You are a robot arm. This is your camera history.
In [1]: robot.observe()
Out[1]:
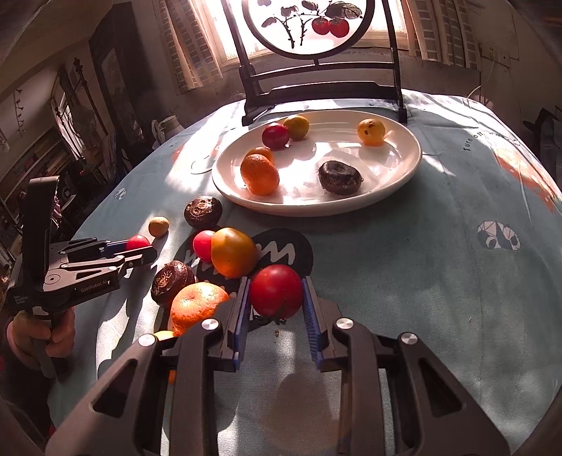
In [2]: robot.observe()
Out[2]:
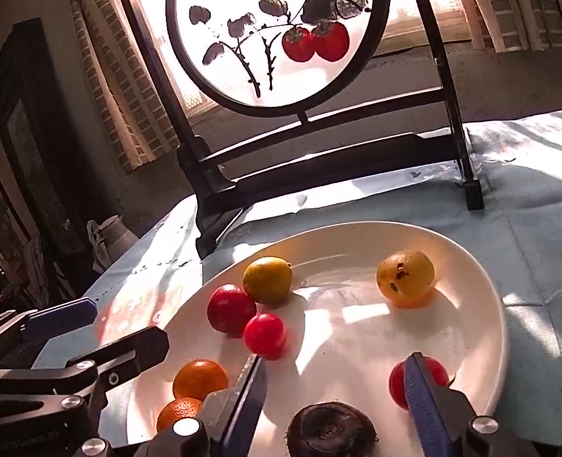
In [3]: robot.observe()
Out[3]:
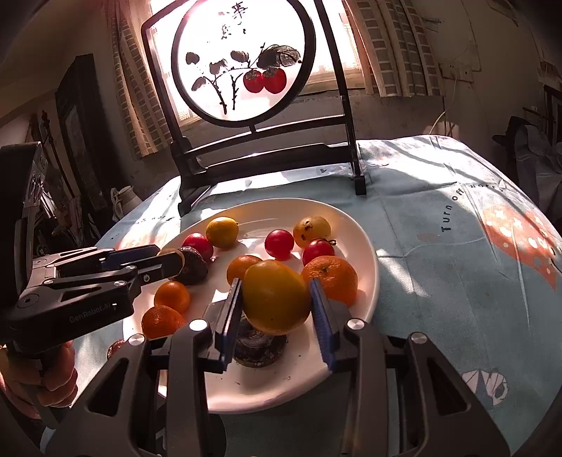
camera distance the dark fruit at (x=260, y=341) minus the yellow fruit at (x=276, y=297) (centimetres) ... 3.5
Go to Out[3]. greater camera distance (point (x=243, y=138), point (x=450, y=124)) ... point (x=450, y=124)
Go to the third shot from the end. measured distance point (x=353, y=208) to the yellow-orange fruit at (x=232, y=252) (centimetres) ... 10.0
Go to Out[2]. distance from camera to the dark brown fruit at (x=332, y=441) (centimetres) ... 13.1
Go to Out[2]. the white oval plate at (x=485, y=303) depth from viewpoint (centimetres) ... 15.8
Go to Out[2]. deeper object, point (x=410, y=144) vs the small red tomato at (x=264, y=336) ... point (x=410, y=144)
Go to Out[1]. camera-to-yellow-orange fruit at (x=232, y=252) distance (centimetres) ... 15.9
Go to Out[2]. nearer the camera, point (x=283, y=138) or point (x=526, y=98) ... point (x=283, y=138)
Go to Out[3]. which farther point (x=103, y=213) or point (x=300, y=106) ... point (x=103, y=213)
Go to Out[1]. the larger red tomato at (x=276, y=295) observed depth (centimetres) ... 10.5
